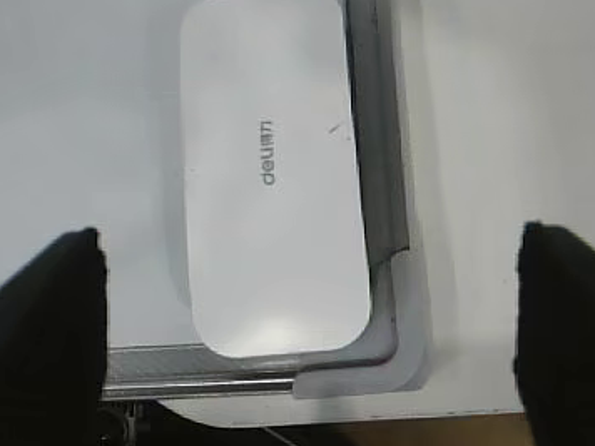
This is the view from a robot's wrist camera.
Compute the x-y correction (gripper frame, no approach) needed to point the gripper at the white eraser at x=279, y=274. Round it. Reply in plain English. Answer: Aligning the claw with the white eraser at x=279, y=274 in the tool frame takes 1 cm to the left and 9 cm down.
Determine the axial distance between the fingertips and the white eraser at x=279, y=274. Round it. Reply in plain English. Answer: Only counting the approach direction, the white eraser is forward of the fingertip plane by 12 cm.
